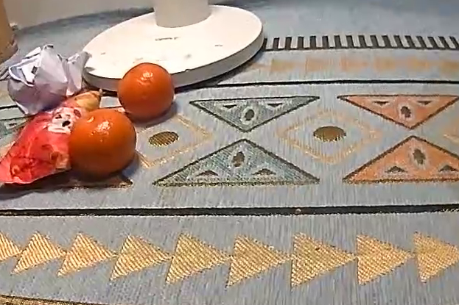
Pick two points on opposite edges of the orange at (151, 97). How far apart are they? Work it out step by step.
Physical size: about 3.7 cm
Endpoints: (131, 69), (163, 114)
Size in the image = sqrt((163 - 131)^2 + (114 - 69)^2) = 55 px
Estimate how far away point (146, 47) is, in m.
0.357
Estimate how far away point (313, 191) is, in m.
0.224
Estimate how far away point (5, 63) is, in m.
0.442
